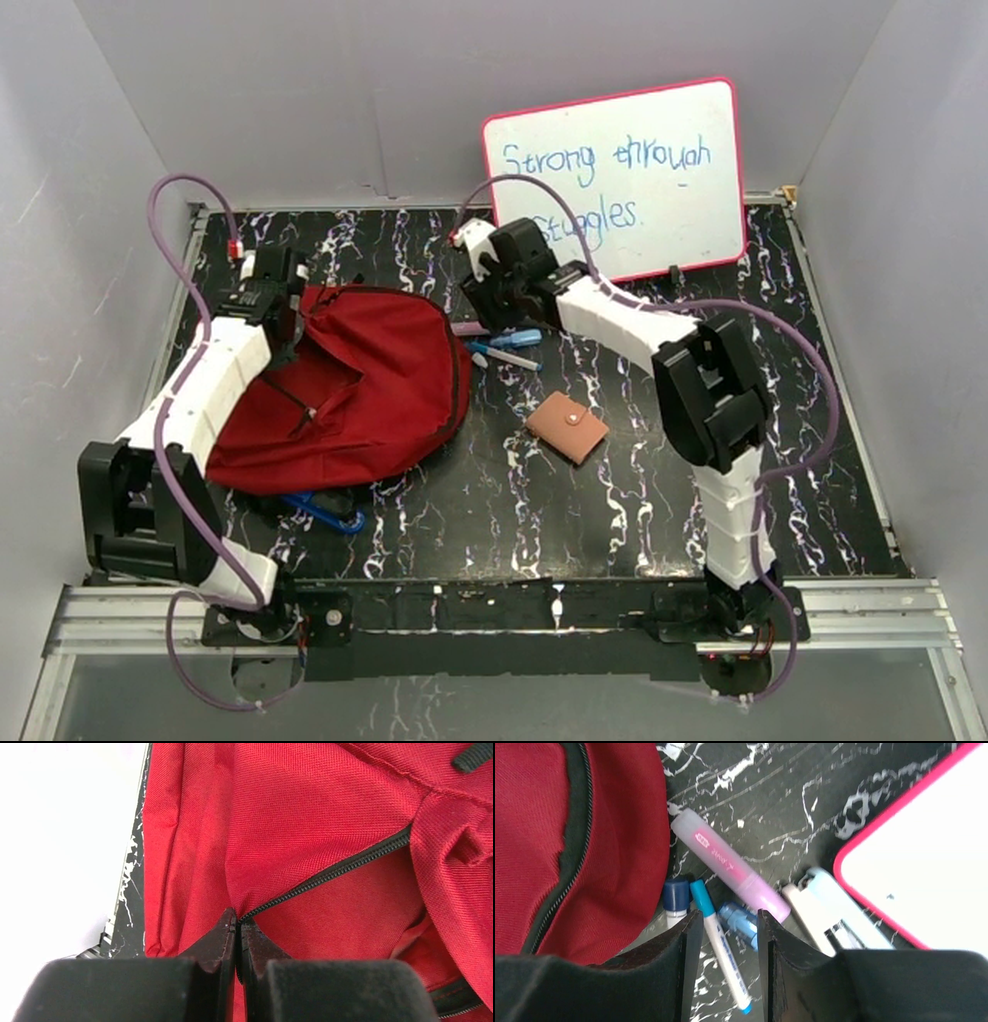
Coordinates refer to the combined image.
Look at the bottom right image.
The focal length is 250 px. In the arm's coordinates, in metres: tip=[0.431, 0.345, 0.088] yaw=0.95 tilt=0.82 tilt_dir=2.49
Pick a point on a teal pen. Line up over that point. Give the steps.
Teal pen: at (719, 944)
Going straight down, the gripper lands at: (729, 902)
Error right in the picture ≈ -0.008 m
Error up in the picture ≈ -0.035 m
Picture right, in the arm's axes = (cos(yaw), sin(yaw)) = (cos(0.95), sin(0.95)) = (0.582, 0.813)
Picture up, in the arm's axes = (-sin(yaw), cos(yaw)) = (-0.813, 0.582)
Move = error right × picture right + error up × picture up = -0.008 × (0.582, 0.813) + (-0.035) × (-0.813, 0.582) = (0.024, -0.027) m
New position = tip + move = (0.431, 0.345) + (0.024, -0.027) = (0.455, 0.318) m
Distance to move = √(0.024² + (-0.027)²) = 0.036 m
Lined up before moving (within 0.02 m)? 0.036 ≥ 0.02, so no
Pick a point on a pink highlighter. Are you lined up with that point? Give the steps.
Pink highlighter: at (728, 862)
Going straight down, the gripper lands at: (729, 902)
Error right in the picture ≈ 0.000 m
Error up in the picture ≈ 0.032 m
Picture right, in the arm's axes = (cos(yaw), sin(yaw)) = (cos(0.95), sin(0.95)) = (0.582, 0.813)
Picture up, in the arm's axes = (-sin(yaw), cos(yaw)) = (-0.813, 0.582)
Move = error right × picture right + error up × picture up = 0.000 × (0.582, 0.813) + 0.032 × (-0.813, 0.582) = (-0.026, 0.019) m
New position = tip + move = (0.431, 0.345) + (-0.026, 0.019) = (0.405, 0.364) m
Distance to move = √((-0.026)² + 0.019²) = 0.032 m
Lined up (within 0.02 m)? 0.032 ≥ 0.02, so no
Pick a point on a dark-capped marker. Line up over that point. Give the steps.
Dark-capped marker: at (676, 897)
Going straight down, the gripper lands at: (729, 902)
Error right in the picture ≈ -0.041 m
Error up in the picture ≈ 0.005 m
Picture right, in the arm's axes = (cos(yaw), sin(yaw)) = (cos(0.95), sin(0.95)) = (0.582, 0.813)
Picture up, in the arm's axes = (-sin(yaw), cos(yaw)) = (-0.813, 0.582)
Move = error right × picture right + error up × picture up = -0.041 × (0.582, 0.813) + 0.005 × (-0.813, 0.582) = (-0.028, -0.030) m
New position = tip + move = (0.431, 0.345) + (-0.028, -0.030) = (0.403, 0.315) m
Distance to move = √((-0.028)² + (-0.030)²) = 0.041 m
Lined up before moving (within 0.02 m)? 0.041 ≥ 0.02, so no
